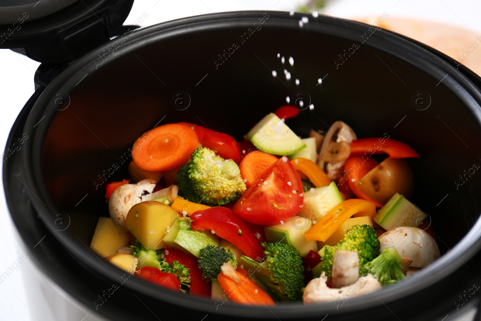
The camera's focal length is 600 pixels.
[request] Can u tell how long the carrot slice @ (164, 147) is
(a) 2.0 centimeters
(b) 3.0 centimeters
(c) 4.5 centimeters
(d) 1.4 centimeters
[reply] (c) 4.5 centimeters
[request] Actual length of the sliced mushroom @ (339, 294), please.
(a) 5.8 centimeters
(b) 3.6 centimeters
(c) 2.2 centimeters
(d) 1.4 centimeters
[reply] (b) 3.6 centimeters
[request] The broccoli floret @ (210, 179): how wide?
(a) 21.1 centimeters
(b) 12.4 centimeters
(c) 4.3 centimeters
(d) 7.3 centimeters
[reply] (c) 4.3 centimeters
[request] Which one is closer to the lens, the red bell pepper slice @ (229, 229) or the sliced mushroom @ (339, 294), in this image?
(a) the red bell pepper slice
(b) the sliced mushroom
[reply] (b) the sliced mushroom
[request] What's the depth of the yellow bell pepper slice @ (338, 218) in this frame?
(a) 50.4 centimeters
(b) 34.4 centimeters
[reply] (b) 34.4 centimeters
